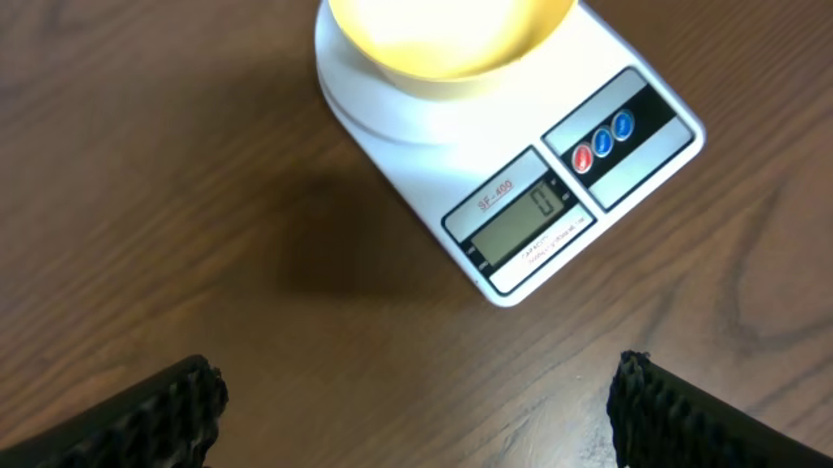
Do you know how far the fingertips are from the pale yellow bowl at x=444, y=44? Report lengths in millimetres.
Roughly 193 mm.
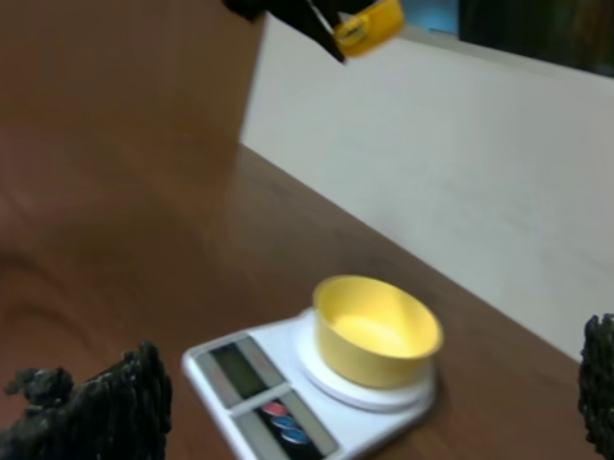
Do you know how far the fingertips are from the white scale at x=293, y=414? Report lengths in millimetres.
Roughly 258 mm.
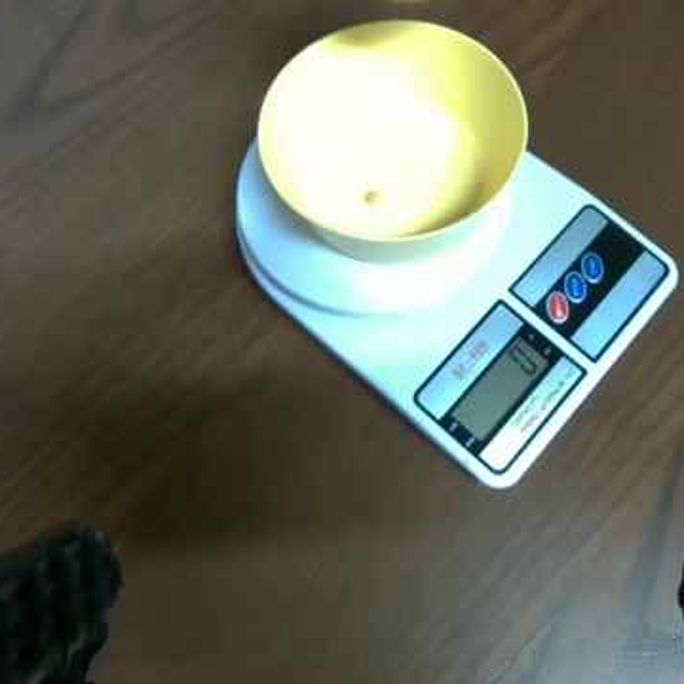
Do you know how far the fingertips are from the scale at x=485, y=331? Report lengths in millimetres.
Roughly 213 mm.
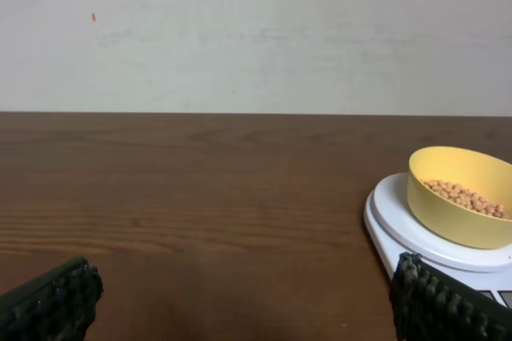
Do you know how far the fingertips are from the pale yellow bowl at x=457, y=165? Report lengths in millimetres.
Roughly 336 mm.
